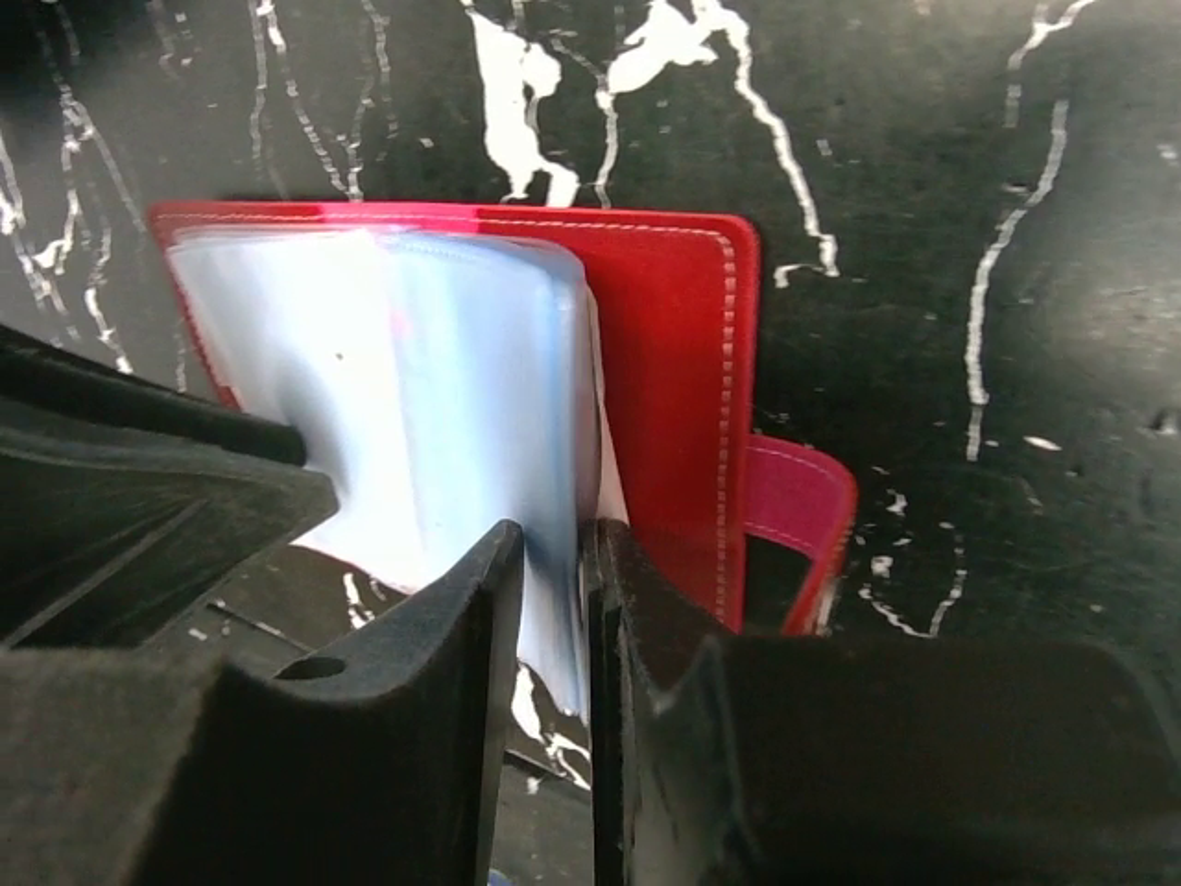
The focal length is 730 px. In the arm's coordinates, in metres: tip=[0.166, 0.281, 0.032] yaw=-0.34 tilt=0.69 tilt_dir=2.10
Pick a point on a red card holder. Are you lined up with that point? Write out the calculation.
Red card holder: pixel (670, 275)
Going straight down, the gripper lands at: (556, 528)
Gap right in the picture ≈ 0.016 m
Gap up in the picture ≈ 0.051 m
Picture right, in the arm's axes = (cos(yaw), sin(yaw)) = (cos(-0.34), sin(-0.34)) = (0.943, -0.333)
Picture up, in the arm's axes = (-sin(yaw), cos(yaw)) = (0.333, 0.943)
Move = gap right * picture right + gap up * picture up = 0.016 * (0.943, -0.333) + 0.051 * (0.333, 0.943) = (0.032, 0.043) m
Goal = tip + move = (0.166, 0.281) + (0.032, 0.043) = (0.198, 0.324) m
Distance to move = sqrt(0.032^2 + 0.043^2) = 0.054 m
Lined up (within 0.02 m)? 0.054 >= 0.02, so no
